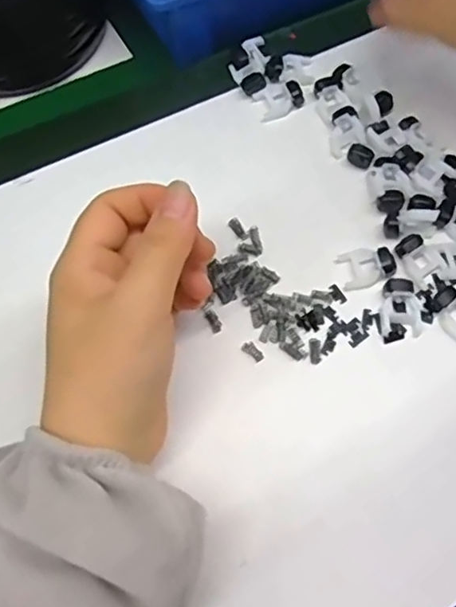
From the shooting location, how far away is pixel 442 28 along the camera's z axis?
0.31m

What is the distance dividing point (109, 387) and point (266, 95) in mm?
234

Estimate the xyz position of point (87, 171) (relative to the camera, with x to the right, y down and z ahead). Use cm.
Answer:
(-9.6, -9.1, 41.5)

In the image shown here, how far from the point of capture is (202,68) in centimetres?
40.2

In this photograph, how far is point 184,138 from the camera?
1.338 ft

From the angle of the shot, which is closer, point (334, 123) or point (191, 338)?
point (191, 338)

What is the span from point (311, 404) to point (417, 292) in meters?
0.09

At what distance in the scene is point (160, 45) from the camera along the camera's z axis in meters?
0.42

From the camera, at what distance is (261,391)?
1.031 feet

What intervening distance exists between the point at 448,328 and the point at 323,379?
74 mm

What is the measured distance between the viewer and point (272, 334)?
32.4cm

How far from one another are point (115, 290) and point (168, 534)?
0.09 metres

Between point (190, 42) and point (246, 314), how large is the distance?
19.6 centimetres

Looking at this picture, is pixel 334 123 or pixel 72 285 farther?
pixel 334 123

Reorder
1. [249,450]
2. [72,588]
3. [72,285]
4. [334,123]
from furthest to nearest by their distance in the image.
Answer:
[334,123] → [249,450] → [72,285] → [72,588]

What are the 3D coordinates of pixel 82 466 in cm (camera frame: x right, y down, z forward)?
(-5.3, 5.9, 23.3)

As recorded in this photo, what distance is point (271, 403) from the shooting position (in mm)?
314

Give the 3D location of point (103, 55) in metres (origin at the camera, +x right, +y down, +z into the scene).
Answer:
(-0.090, -0.179, 0.429)

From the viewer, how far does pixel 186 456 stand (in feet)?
0.96

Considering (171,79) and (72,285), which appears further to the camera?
(171,79)

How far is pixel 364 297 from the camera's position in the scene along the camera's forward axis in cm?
33.2

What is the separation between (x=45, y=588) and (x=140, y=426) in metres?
0.06

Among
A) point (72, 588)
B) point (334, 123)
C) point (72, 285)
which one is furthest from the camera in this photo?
point (334, 123)
